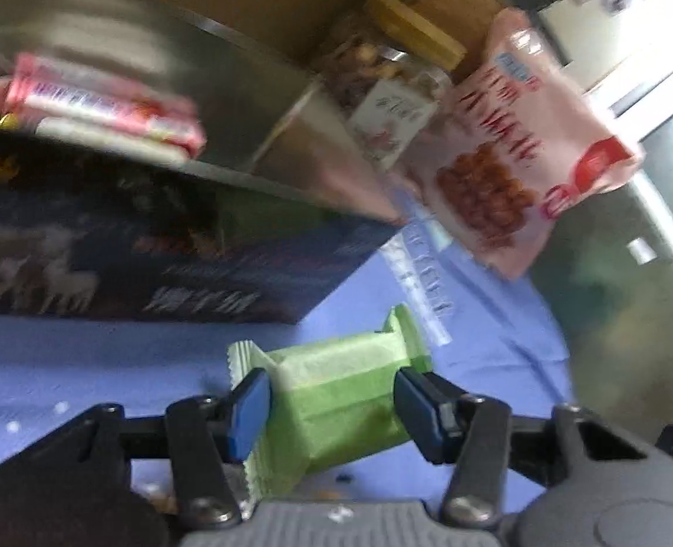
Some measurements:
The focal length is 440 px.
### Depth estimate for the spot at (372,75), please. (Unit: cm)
~29.2 centimetres

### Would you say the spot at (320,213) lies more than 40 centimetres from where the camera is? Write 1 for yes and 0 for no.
0

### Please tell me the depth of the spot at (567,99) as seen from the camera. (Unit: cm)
~37.5 centimetres

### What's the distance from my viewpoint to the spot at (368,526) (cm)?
~5.7 centimetres

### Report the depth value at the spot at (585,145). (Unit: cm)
~39.9 centimetres

